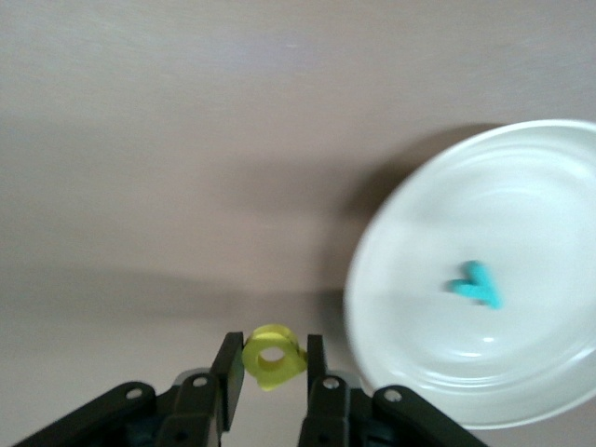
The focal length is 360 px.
The range from the camera to the surface at x=386, y=196 is 21.1 centimetres.
Between the surface at x=558, y=335 and the beige plate @ x=521, y=185, the one that comes first in depth is the beige plate @ x=521, y=185.
The surface at x=529, y=219 is at a depth of 21.6 centimetres.
The camera depth at the surface at x=386, y=119 is 19.8 centimetres.
